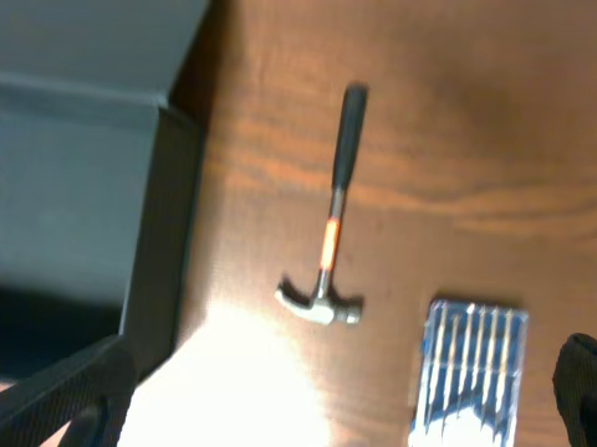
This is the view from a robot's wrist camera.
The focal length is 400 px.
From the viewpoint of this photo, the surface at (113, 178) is 32.9 cm away.
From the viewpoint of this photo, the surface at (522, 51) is 30.4 cm away.
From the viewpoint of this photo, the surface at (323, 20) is 31.8 cm away.
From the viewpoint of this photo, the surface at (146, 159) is 32.7 cm away.
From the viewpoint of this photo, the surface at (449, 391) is 30.3 cm away.
